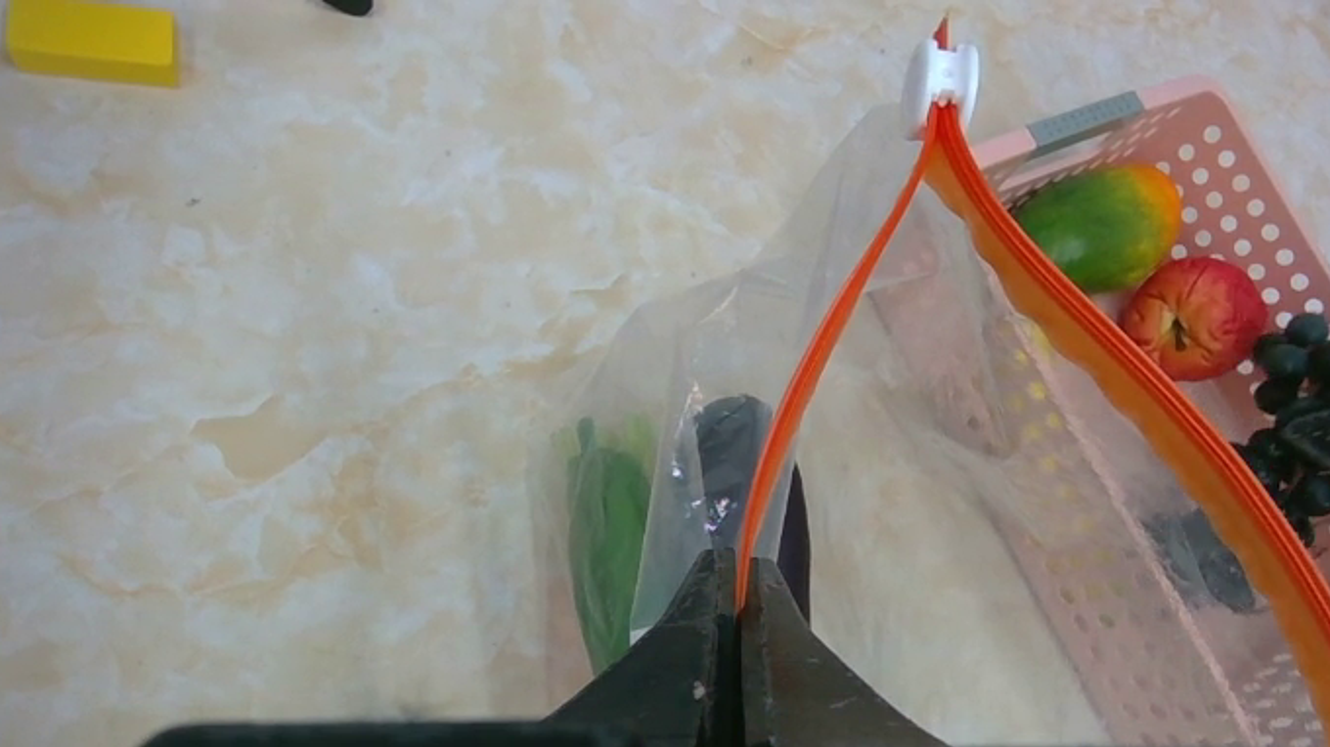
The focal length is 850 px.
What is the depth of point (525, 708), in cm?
31.3
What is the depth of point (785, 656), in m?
0.097
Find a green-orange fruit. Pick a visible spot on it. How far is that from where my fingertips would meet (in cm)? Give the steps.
Where the fingertips would meet: at (735, 579), depth ≈ 14.9 cm
Green-orange fruit: at (1098, 219), depth ≈ 41.2 cm
Forward = object depth - fingertip depth = 41.2 - 14.9 = 26.3 cm
Right of the fingertips ≈ 17.8 cm
Down from the fingertips ≈ -14.2 cm
Total distance = sqrt(forward^2 + right^2 + down^2) = sqrt(26.3^2 + 17.8^2 + (-14.2)^2) = 34.8 cm
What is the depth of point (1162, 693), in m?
0.358
